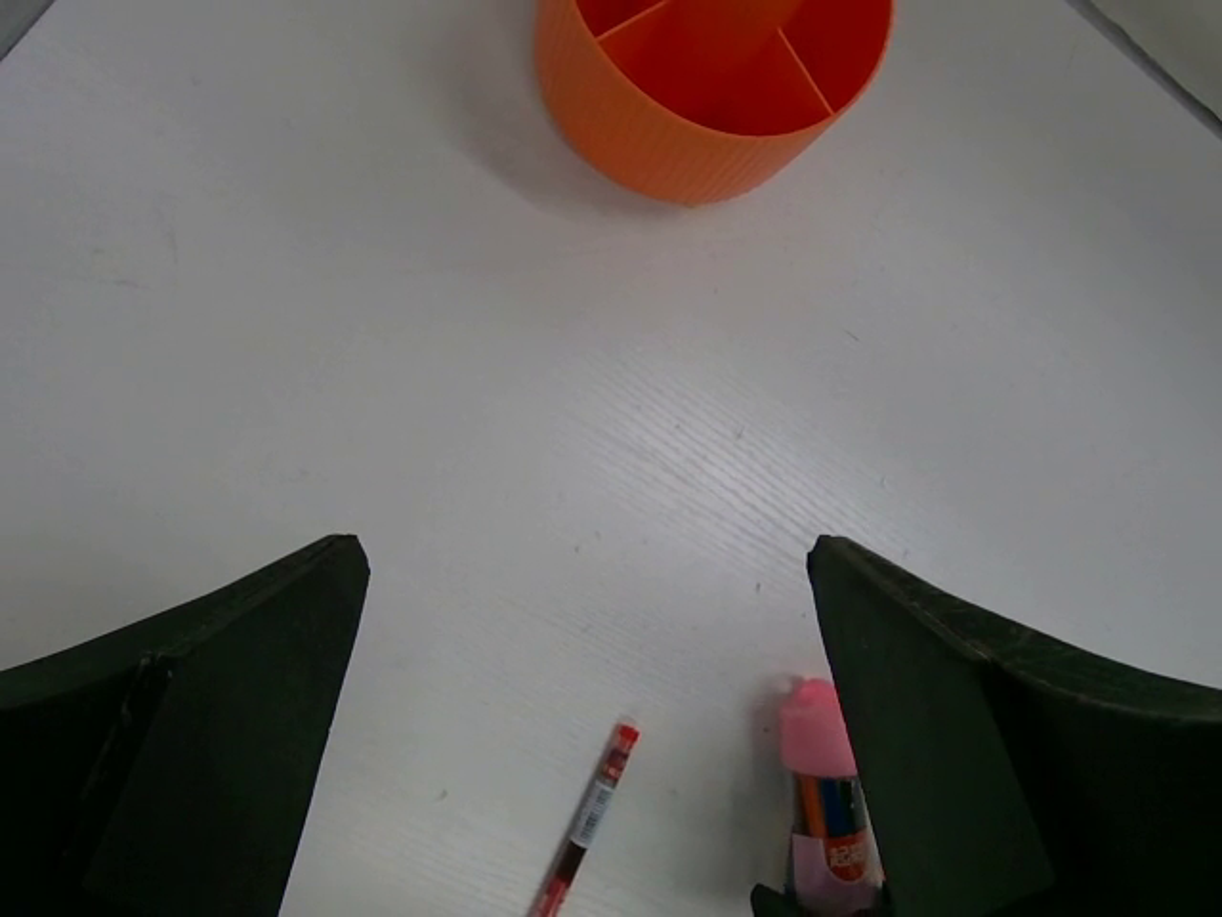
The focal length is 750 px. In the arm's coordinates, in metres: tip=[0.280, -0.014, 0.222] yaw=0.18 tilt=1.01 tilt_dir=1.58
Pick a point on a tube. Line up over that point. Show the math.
Tube: at (821, 765)
Spot straight below the gripper: (490, 549)
Gap right in the picture: about 0.156 m
Gap up in the picture: about -0.105 m
Picture right, in the arm's axes = (cos(yaw), sin(yaw)) = (cos(0.18), sin(0.18)) = (0.984, 0.179)
Picture up, in the arm's axes = (-sin(yaw), cos(yaw)) = (-0.179, 0.984)
Move = gap right * picture right + gap up * picture up = 0.156 * (0.984, 0.179) + (-0.105) * (-0.179, 0.984) = (0.172, -0.075) m
Goal = tip + move = (0.280, -0.014) + (0.172, -0.075) = (0.452, -0.089) m
Length of the move = sqrt(0.172^2 + (-0.075)^2) = 0.188 m
Lined up before moving (within 0.02 m)? 0.188 >= 0.02, so no
